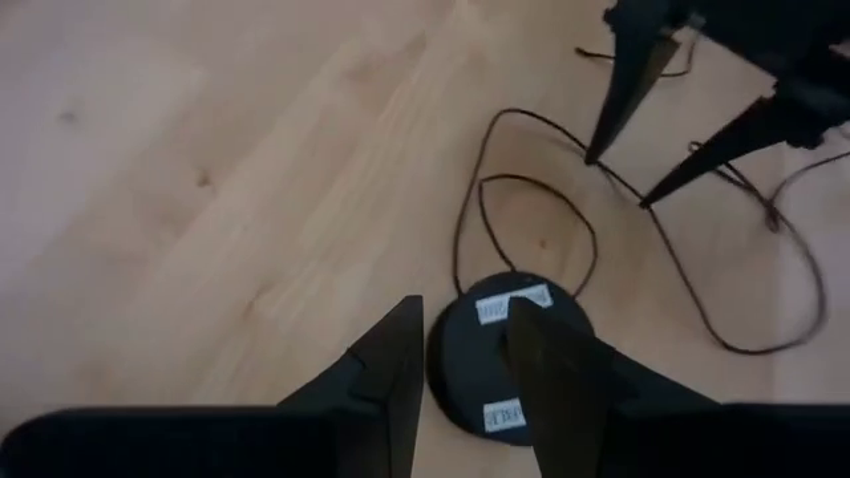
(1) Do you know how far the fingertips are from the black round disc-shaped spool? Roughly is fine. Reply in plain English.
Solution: The black round disc-shaped spool is 0.07 m away.
